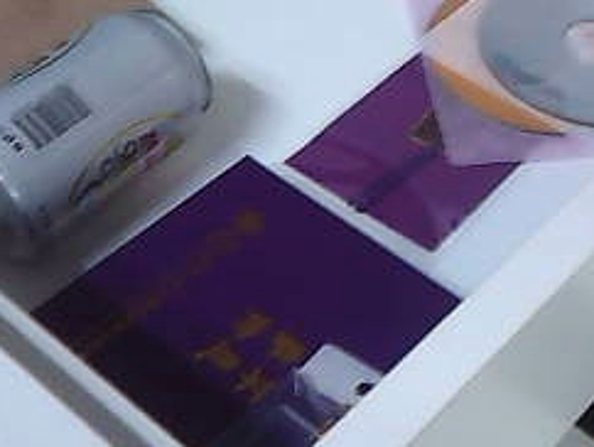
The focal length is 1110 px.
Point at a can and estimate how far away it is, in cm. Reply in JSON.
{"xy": [35, 151], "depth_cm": 43.3}
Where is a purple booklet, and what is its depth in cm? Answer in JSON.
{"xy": [246, 320], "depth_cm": 43.2}
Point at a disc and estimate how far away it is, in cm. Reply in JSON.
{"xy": [590, 45], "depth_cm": 53.5}
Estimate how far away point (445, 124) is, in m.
0.528
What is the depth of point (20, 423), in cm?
27.0
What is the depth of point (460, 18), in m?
0.577
